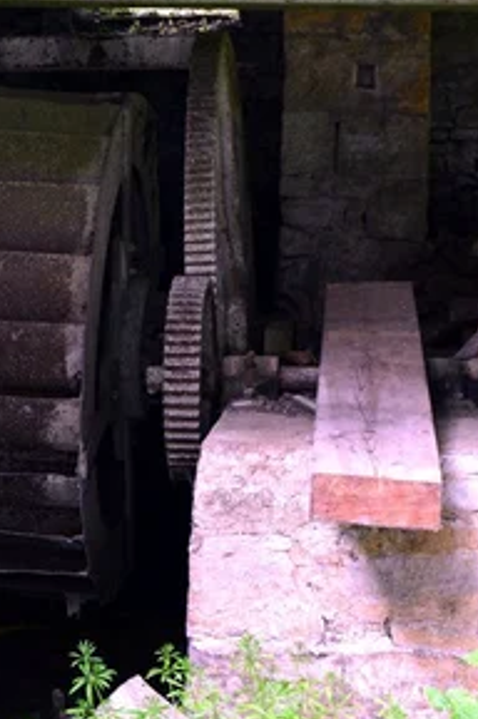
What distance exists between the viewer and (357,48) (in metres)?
6.07

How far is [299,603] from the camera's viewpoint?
3.25 metres

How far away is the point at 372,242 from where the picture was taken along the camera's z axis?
6.09m

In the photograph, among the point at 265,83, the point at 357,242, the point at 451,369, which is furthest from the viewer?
the point at 265,83

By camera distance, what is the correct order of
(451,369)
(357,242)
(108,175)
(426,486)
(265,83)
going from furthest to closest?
(265,83) > (357,242) > (108,175) > (451,369) > (426,486)

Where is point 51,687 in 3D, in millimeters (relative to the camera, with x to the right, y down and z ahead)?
(-690, 1204, 4676)

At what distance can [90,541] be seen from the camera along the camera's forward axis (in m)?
4.83

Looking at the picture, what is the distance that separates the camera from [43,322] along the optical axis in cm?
465

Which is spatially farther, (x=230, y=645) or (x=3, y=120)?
(x=3, y=120)

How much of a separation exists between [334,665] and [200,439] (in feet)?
3.54

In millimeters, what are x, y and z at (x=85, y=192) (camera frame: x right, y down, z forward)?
(-577, -629, 4768)

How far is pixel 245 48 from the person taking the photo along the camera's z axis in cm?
720

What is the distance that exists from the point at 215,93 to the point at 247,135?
2.45m

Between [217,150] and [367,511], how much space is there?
2194 millimetres

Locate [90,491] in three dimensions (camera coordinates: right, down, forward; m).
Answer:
(-0.56, 0.50, 4.83)

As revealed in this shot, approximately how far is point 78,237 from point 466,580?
215cm

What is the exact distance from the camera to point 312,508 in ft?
9.66

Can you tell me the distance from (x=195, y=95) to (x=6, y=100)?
846mm

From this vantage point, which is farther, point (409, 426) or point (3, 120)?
point (3, 120)

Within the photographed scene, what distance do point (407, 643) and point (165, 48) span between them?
3260 mm

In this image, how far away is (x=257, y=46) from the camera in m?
7.18

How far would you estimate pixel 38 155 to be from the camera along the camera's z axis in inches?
192

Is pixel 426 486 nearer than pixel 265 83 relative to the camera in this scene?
Yes
